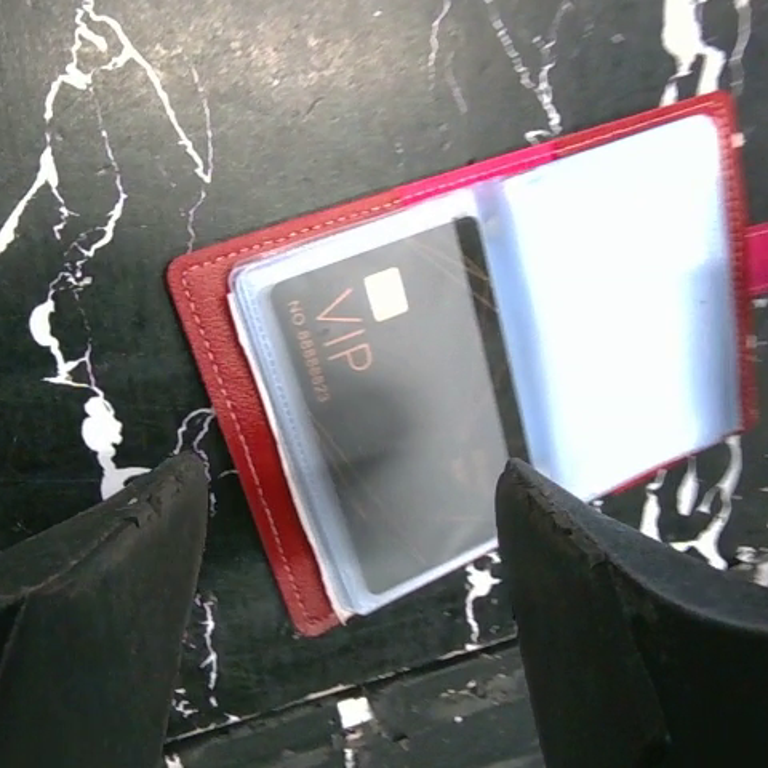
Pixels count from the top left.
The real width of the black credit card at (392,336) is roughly 5.2 cm.
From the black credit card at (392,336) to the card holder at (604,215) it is 6.5 cm.
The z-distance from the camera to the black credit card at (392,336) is 16.5 cm.
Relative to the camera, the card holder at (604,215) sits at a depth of 17.8 cm.
